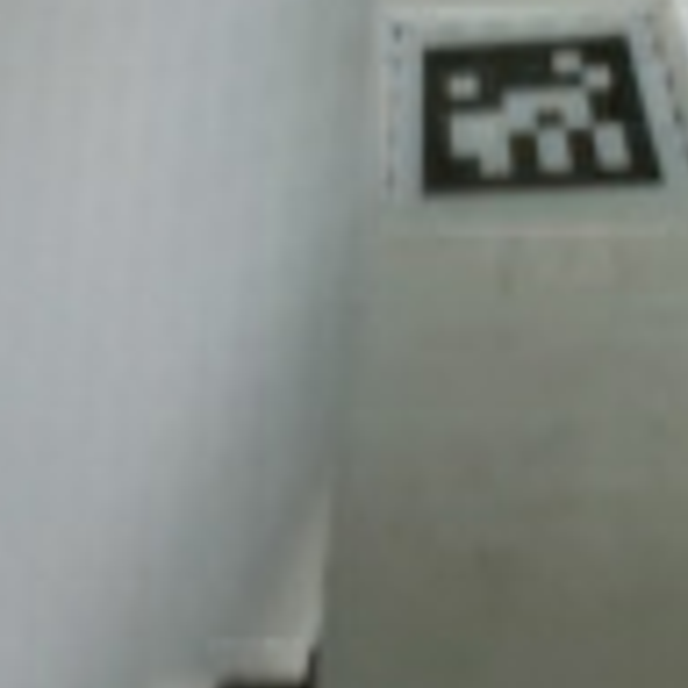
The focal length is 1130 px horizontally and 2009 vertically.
the surface at (197, 655) distance to camera: 21cm
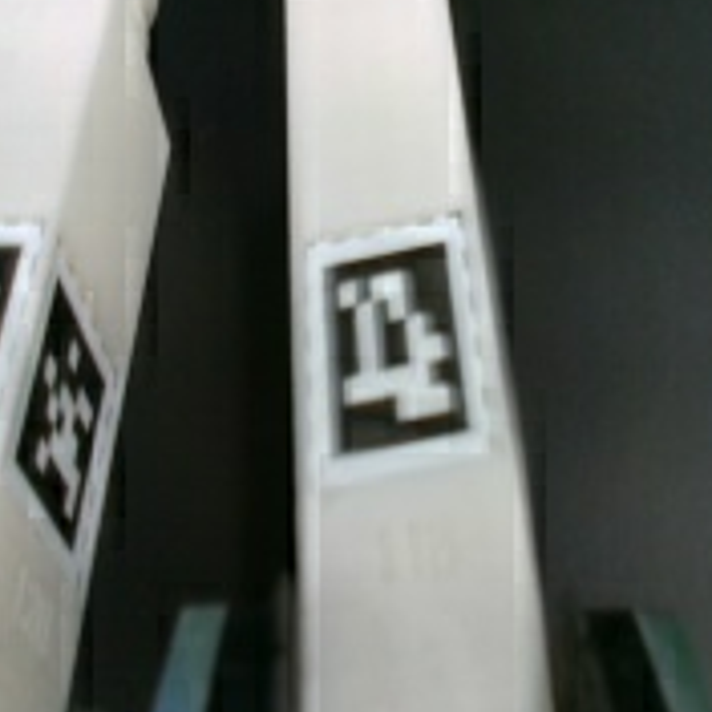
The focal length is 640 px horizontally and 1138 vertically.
the surface at (285, 305) distance to camera: 14cm
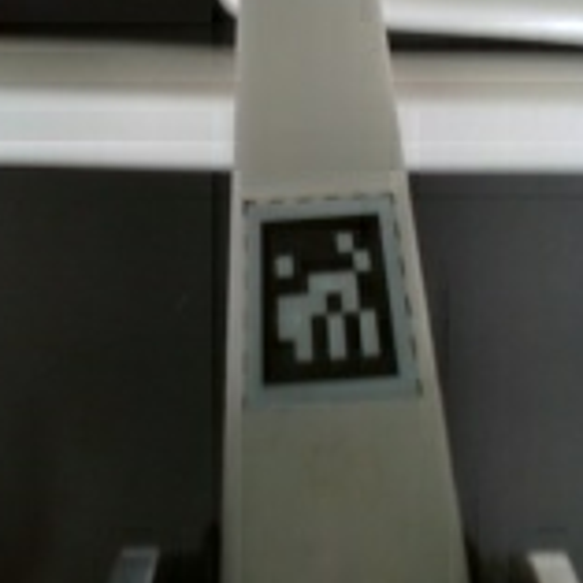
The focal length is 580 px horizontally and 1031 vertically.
the surface at (495, 462) distance to camera: 41cm
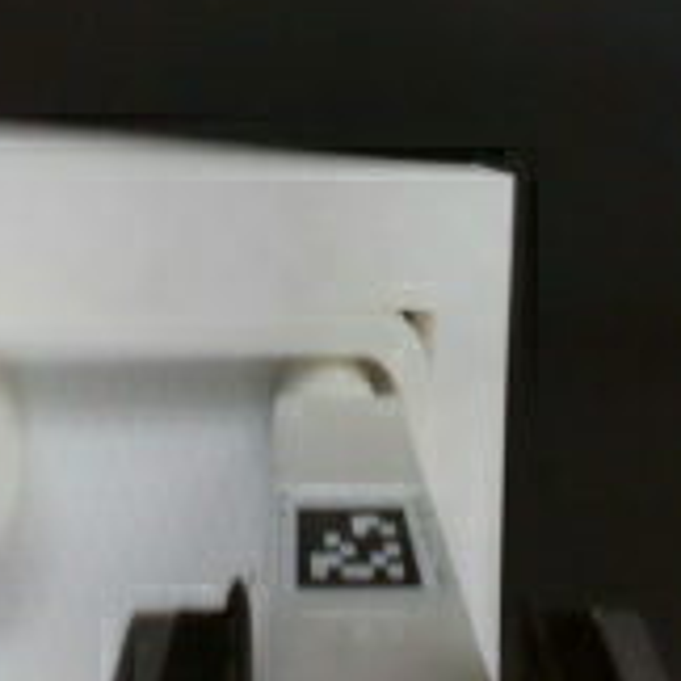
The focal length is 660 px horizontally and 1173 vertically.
the surface at (439, 351) distance to camera: 18cm
